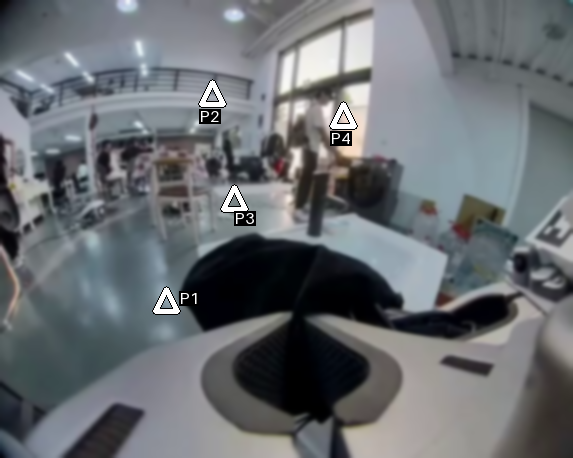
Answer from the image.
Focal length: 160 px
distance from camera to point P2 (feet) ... 13.8
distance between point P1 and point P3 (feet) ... 6.9
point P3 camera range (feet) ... 8.7
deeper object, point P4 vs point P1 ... point P4
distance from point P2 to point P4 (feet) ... 14.3
